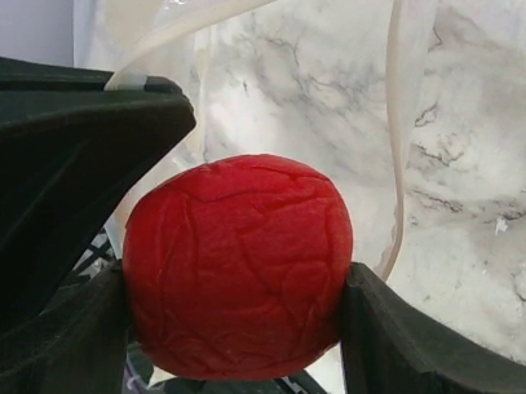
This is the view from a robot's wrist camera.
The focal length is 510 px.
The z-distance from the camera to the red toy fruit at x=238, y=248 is 12 cm.
